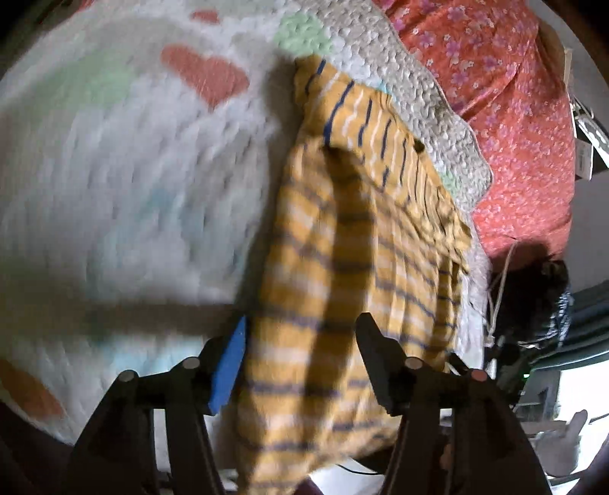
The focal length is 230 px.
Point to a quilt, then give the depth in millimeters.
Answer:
(126, 182), 94 millimeters

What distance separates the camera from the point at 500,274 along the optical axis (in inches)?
28.63

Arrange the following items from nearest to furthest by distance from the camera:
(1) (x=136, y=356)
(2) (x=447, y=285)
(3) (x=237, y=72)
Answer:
(1) (x=136, y=356)
(3) (x=237, y=72)
(2) (x=447, y=285)

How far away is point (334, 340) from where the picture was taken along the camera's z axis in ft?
0.436

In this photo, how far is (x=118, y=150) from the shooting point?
90 mm

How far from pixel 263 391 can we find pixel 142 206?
115mm

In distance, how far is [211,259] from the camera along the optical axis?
12.0 centimetres

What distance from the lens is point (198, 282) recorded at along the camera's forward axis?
0.115 meters

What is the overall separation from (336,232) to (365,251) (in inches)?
0.96

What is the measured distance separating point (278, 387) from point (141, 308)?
83 mm

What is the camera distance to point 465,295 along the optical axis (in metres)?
0.385

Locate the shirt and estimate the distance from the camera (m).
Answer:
(342, 266), 0.152 m

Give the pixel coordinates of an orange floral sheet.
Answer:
(506, 95)

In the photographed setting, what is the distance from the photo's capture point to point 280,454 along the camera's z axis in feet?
0.336

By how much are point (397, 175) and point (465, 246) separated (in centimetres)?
21.7

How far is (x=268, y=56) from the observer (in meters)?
0.212

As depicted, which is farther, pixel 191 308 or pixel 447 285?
pixel 447 285

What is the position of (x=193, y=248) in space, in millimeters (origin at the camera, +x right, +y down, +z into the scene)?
(-58, -4, 115)

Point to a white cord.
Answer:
(500,294)

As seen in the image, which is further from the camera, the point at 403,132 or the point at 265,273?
the point at 403,132

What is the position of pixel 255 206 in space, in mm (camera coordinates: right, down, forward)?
(-30, -30, 141)
